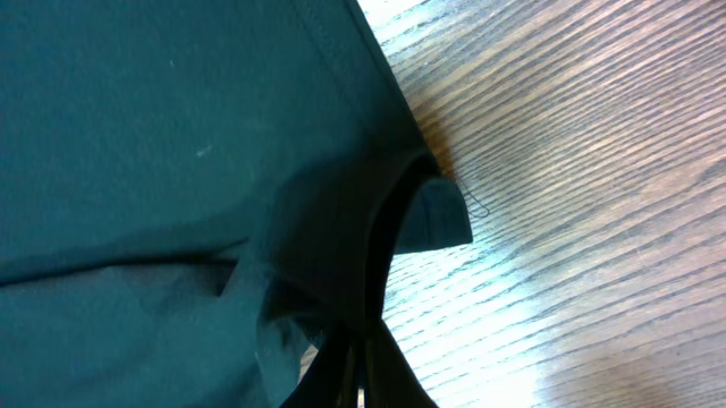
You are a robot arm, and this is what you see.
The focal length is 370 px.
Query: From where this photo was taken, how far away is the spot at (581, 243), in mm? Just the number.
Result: 165
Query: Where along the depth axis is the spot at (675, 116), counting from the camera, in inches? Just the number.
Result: 5.5
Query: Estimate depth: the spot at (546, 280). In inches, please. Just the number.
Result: 6.9
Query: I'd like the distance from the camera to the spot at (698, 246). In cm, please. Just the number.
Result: 15.9
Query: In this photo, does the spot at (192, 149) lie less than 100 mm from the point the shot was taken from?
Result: No
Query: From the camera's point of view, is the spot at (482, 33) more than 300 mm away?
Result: No
